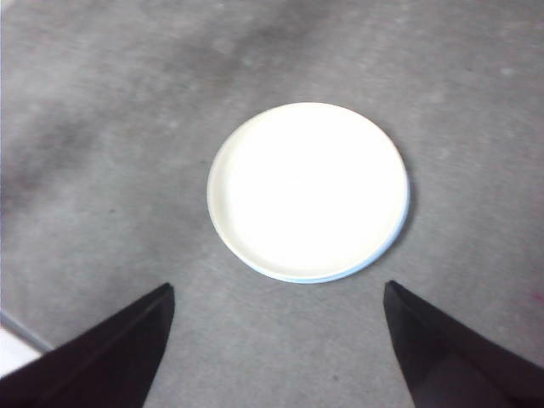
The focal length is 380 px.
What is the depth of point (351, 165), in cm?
42.9
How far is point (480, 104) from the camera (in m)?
0.44
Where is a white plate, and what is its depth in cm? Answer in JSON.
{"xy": [308, 191], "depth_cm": 42.4}
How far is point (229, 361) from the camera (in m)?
0.36
